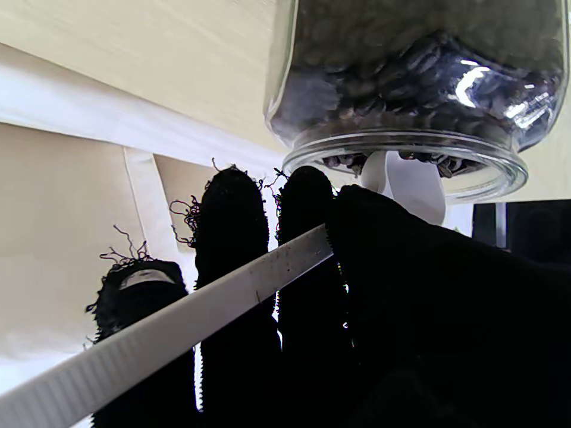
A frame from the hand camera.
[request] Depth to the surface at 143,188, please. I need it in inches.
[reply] 15.4
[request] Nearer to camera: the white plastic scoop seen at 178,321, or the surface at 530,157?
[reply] white plastic scoop seen at 178,321
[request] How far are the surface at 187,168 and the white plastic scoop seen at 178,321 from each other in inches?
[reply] 15.0
